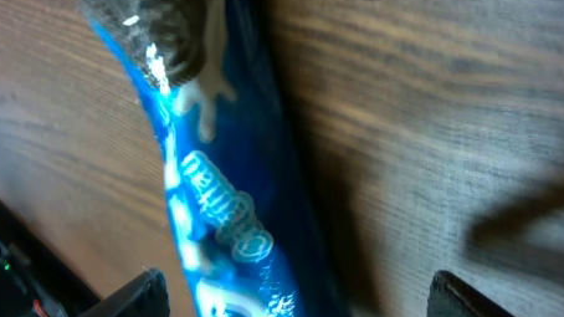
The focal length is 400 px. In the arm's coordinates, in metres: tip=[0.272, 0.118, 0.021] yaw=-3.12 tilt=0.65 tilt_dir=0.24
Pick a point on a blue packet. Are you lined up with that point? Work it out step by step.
Blue packet: at (272, 312)
Where the gripper would land if lowered vertically: (360, 218)
Error right in the picture ≈ -0.006 m
Error up in the picture ≈ -0.013 m
Picture right, in the arm's axes = (cos(yaw), sin(yaw)) = (cos(-3.12), sin(-3.12)) = (-1.000, -0.022)
Picture up, in the arm's axes = (-sin(yaw), cos(yaw)) = (0.022, -1.000)
Move = error right × picture right + error up × picture up = -0.006 × (-1.000, -0.022) + (-0.013) × (0.022, -1.000) = (0.006, 0.013) m
Target = tip + move = (0.272, 0.118) + (0.006, 0.013) = (0.278, 0.131) m
Distance to move = √(0.006² + 0.013²) = 0.014 m
Lined up (within 0.02 m)? 0.014 < 0.02, so yes
